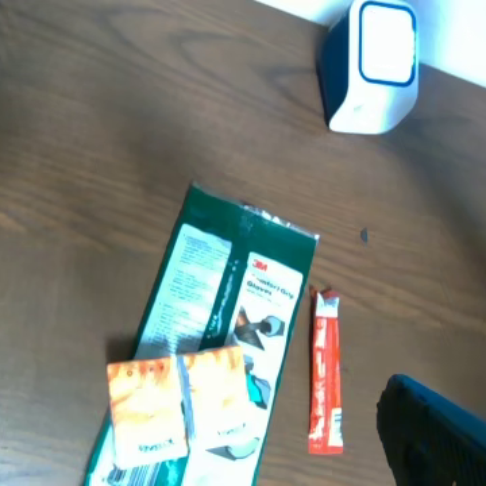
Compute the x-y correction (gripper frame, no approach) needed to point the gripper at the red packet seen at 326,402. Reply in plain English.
12.9 centimetres right and 23.4 centimetres down, then it's aligned.
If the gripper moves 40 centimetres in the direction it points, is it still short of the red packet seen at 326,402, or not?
nope
